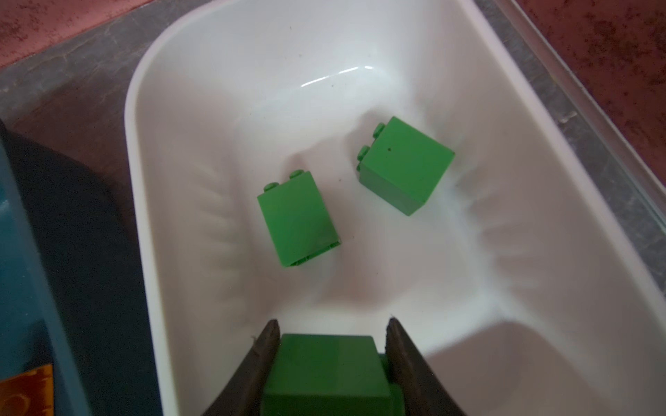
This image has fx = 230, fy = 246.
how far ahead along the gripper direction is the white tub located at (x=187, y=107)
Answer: 3.1 in.
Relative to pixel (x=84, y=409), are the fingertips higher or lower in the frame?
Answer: Higher.
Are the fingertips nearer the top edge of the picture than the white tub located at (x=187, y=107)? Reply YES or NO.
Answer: NO.
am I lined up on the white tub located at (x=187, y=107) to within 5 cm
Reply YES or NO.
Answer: NO.
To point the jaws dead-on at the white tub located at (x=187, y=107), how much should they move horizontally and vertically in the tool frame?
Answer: 3.1 in to the left; 2.9 in up.
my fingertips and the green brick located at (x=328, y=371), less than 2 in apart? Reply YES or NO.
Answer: YES.
